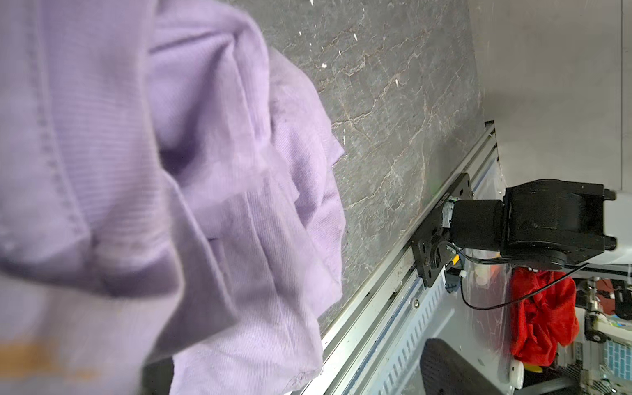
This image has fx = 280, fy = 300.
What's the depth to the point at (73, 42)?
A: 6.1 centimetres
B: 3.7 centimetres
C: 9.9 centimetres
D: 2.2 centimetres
A
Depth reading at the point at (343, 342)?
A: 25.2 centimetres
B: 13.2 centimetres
A
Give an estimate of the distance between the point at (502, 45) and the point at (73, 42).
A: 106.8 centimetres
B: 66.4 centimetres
B
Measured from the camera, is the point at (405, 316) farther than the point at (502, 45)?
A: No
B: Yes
A
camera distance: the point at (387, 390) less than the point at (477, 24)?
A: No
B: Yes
B
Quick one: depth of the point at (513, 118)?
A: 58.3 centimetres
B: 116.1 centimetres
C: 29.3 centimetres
A
